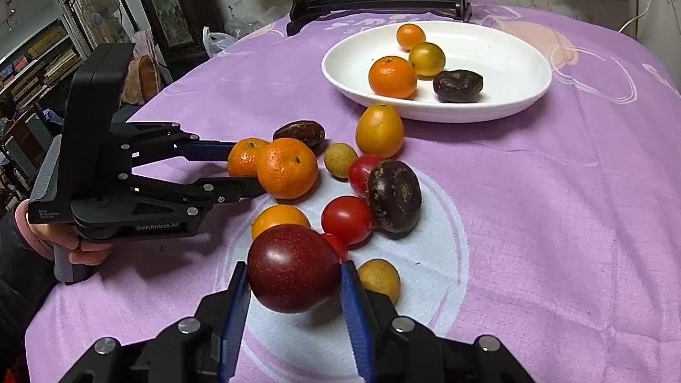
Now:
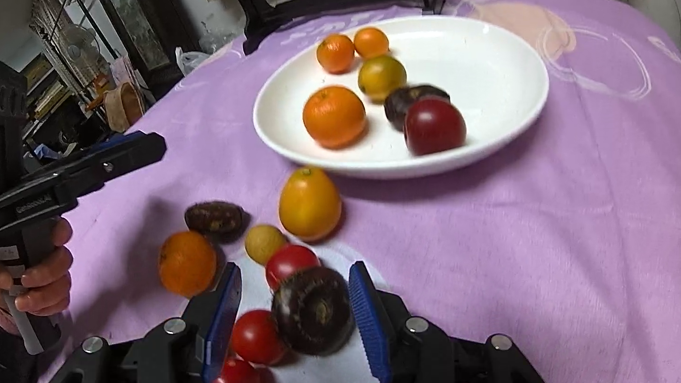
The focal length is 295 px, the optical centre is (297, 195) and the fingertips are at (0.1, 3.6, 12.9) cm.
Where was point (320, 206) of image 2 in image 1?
[392, 130]
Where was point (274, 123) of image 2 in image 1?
[340, 77]
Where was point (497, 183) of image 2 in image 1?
[513, 137]
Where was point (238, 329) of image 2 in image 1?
[330, 213]
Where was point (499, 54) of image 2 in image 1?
[517, 57]
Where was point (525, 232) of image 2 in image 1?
[536, 168]
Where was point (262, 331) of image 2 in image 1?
[355, 211]
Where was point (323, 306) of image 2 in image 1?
[405, 189]
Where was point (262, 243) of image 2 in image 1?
[344, 154]
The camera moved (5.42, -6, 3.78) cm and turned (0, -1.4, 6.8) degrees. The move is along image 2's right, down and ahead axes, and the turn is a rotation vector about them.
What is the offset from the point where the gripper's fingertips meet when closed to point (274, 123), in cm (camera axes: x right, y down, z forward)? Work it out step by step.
Match in image 1: (340, 77)
Lens distortion: small
With the camera's turn undone = (340, 77) rotated by (0, 1.4, -6.8) degrees = (333, 72)
Parallax in x = 333 − 274 = 59 px
Pixels from centre = 333 − 297 = 36 px
Depth = (focal length × move right − pixels from centre × move ahead) / parallax = (295 × 5.42 − 36 × 3.78) / 59 = (1598.9 − 136.08) / 59 = 1462.82 / 59 = 24.8 cm
Right of the camera ≈ -2.0 cm
Down from the camera ≈ -6.2 cm
Offset = (right, down, depth) − fingertips = (-2.0, -6.2, 24.8) − (0.1, 3.6, 12.9) = (-2.1, -9.8, 11.9) cm
If I closed now, would that point be between the fingertips? no
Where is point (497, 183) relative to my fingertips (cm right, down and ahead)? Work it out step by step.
Match in image 1: (513, 137)
Lens distortion: too large to triangulate
Depth ≈ 14.6 cm
Right of the camera ≈ 11.9 cm
Down from the camera ≈ -0.7 cm
Offset = (right, down, depth) − fingertips = (11.9, -0.7, 14.6) − (0.1, 3.6, 12.9) = (11.8, -4.3, 1.7) cm
If I closed now, would that point be between the fingertips? no
